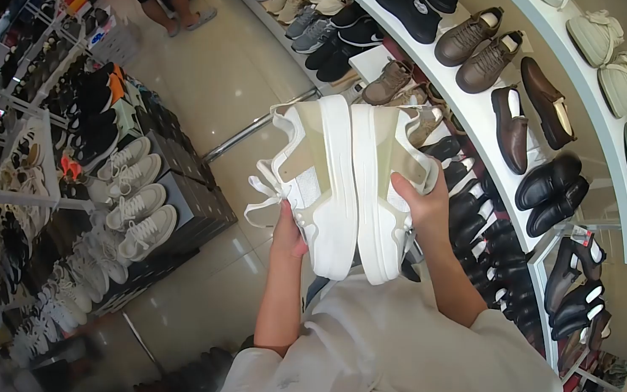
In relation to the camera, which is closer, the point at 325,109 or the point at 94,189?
the point at 325,109

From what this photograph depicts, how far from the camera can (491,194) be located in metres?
0.814

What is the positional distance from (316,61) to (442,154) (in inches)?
27.83

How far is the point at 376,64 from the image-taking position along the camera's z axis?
40.08 inches

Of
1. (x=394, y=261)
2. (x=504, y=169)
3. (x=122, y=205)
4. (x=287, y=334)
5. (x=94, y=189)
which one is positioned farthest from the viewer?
(x=94, y=189)

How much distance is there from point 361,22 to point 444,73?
688 mm

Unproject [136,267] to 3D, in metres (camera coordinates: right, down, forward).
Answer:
(-0.702, 0.277, 0.833)

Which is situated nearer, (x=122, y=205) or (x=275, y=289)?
(x=275, y=289)

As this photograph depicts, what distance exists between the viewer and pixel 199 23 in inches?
58.89

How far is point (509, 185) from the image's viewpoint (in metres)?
0.587

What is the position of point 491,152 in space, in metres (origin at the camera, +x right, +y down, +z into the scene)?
(0.496, -0.126, 0.598)

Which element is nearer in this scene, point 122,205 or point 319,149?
point 319,149

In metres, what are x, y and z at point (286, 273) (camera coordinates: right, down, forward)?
(-0.044, 0.128, 0.415)

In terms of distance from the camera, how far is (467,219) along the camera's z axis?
0.869 m

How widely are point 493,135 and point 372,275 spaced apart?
576mm

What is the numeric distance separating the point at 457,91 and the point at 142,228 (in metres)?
1.082

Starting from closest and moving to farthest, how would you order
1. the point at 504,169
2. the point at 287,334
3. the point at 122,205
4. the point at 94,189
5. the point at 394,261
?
the point at 394,261, the point at 287,334, the point at 504,169, the point at 122,205, the point at 94,189

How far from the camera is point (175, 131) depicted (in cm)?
127.3

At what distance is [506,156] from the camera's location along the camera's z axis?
0.582 meters

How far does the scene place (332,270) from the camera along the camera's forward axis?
0.349 m

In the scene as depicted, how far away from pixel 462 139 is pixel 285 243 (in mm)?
919

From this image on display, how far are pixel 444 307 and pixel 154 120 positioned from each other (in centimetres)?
134.4

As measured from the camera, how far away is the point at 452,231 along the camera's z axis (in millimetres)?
884
